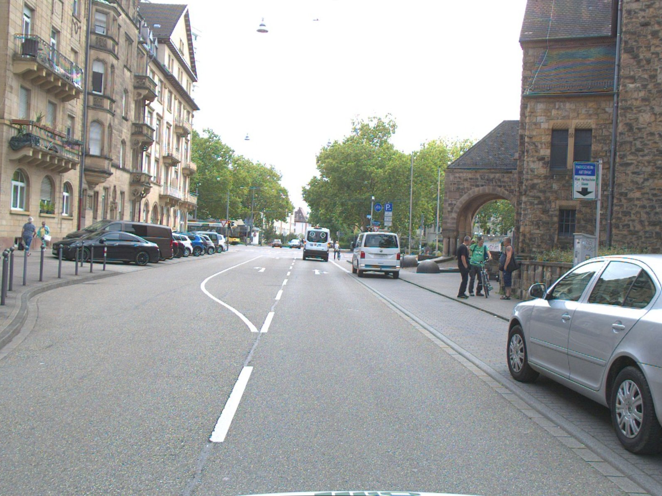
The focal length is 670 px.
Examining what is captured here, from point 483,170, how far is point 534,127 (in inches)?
920

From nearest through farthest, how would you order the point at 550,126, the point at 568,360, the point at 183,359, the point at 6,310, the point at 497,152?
1. the point at 568,360
2. the point at 183,359
3. the point at 6,310
4. the point at 550,126
5. the point at 497,152

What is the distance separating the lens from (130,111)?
5110 cm

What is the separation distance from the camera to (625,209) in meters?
21.4

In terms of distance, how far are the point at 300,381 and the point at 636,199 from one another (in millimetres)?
17671

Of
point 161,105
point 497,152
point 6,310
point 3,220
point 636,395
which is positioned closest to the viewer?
point 636,395

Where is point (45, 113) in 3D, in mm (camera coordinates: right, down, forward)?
(-14333, -6436, 33520)

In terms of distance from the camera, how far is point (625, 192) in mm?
21442

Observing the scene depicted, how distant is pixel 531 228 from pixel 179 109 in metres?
53.8

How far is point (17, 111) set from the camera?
99.5ft

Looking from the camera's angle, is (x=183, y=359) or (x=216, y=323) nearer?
(x=183, y=359)

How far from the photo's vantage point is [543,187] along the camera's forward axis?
24.7m

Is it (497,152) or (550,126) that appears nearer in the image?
(550,126)

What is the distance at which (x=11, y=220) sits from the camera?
30173 mm

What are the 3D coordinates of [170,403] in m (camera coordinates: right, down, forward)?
(-1.42, 1.31, 5.91)

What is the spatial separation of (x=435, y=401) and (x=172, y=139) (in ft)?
212

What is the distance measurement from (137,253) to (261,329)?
69.0ft

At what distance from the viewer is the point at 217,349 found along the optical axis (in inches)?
358

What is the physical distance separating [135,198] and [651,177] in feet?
131

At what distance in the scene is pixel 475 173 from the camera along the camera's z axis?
158 ft

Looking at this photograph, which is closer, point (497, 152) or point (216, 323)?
point (216, 323)

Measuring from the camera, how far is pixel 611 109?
2383cm

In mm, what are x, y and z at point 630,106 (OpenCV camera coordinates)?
(9614, -4323, 21408)
